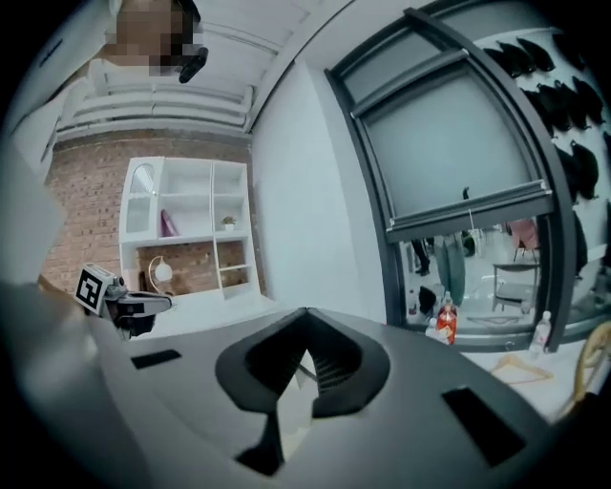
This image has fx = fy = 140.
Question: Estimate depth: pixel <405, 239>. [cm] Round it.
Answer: 68

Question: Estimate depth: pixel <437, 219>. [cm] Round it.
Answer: 54

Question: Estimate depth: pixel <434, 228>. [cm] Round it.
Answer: 56

